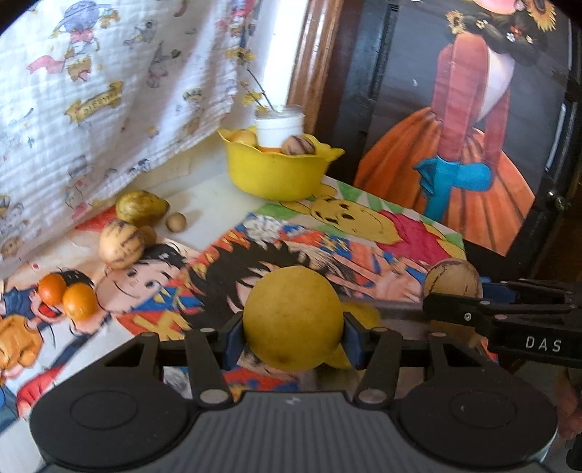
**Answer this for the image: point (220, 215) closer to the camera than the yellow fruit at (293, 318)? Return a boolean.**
False

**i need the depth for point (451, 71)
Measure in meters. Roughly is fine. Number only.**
0.53

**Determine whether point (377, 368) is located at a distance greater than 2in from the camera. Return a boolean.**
True

